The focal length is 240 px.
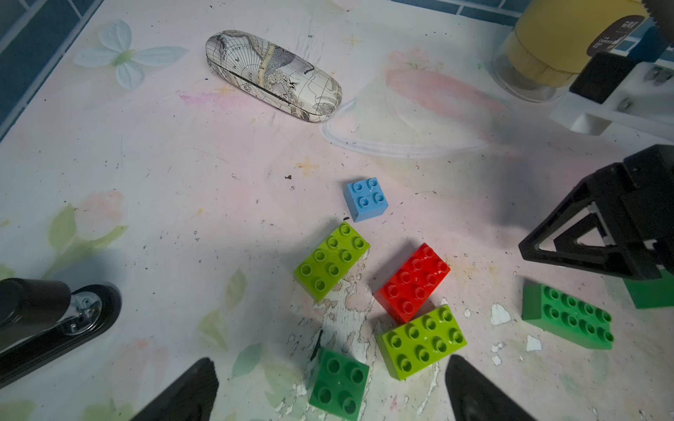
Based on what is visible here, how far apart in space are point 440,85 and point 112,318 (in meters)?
0.435

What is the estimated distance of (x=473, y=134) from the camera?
0.993ft

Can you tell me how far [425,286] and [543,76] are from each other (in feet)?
1.043

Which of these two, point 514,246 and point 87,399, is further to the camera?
point 514,246

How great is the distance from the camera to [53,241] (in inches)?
7.82

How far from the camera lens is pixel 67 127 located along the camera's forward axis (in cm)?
24.1

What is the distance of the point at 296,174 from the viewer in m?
0.250

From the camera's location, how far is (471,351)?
8.11 inches

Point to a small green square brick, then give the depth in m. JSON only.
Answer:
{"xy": [338, 383], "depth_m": 0.150}

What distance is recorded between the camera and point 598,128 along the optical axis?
160 mm

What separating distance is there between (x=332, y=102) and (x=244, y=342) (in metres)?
0.233

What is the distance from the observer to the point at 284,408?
0.175 m

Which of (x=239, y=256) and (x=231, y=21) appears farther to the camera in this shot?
(x=231, y=21)

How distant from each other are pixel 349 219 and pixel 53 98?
0.338 m

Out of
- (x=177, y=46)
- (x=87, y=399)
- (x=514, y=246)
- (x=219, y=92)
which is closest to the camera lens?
(x=87, y=399)

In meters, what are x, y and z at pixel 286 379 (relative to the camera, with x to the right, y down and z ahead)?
(-0.033, 0.111, 0.182)

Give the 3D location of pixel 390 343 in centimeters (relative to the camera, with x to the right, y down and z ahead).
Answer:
(4.7, 8.4, 18.0)

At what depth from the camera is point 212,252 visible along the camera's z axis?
0.690 feet
